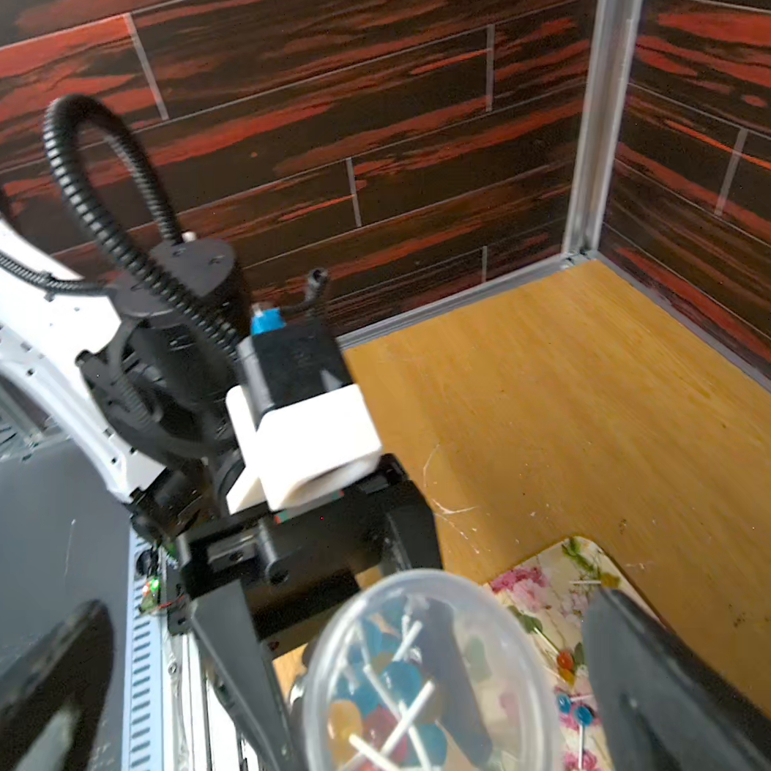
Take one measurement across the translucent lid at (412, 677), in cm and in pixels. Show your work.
Real size ≈ 5.2 cm
Opposite edges: (304, 677), (548, 677)
Size in pixels = 548 - 304 = 244 px
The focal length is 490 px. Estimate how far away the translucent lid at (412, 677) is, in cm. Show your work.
Depth = focal length * real size / size in pixels = 490 * 5.2 / 244 = 10.4 cm
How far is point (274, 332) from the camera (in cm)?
15.1
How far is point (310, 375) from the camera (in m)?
0.14
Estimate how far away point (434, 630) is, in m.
0.12
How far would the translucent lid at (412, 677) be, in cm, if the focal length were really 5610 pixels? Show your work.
Depth = focal length * real size / size in pixels = 5610 * 5.2 / 244 = 119.6 cm
